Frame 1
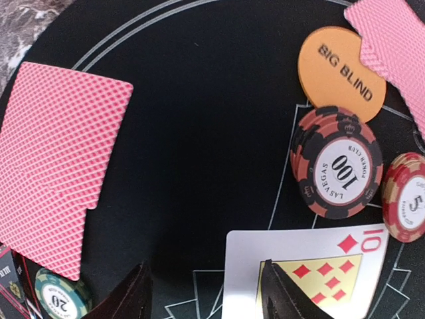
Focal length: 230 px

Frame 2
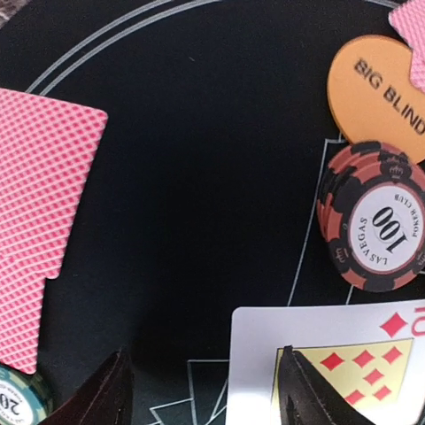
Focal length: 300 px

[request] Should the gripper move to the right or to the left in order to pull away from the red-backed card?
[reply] Right.
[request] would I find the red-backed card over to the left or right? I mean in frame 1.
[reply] Left.
